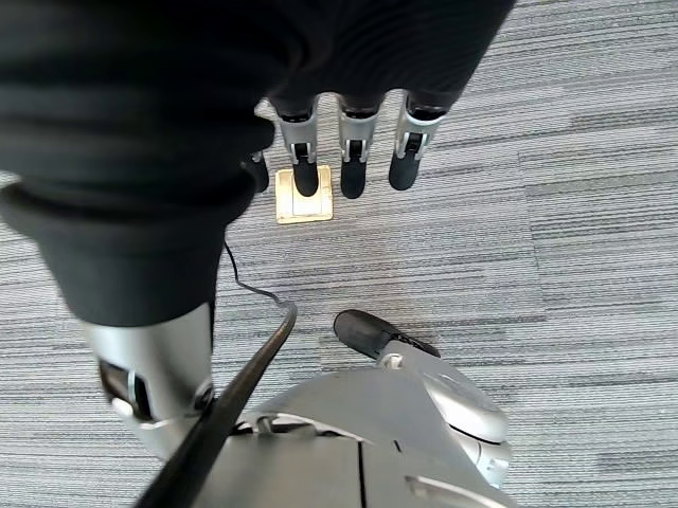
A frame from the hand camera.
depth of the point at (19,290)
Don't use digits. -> six hundred seventy-three millimetres
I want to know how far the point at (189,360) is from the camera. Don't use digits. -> seventy-two millimetres
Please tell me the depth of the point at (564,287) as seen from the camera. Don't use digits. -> five hundred thirty-three millimetres
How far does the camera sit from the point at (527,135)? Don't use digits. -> five hundred fifty-two millimetres
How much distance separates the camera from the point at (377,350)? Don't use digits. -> four hundred ninety-five millimetres
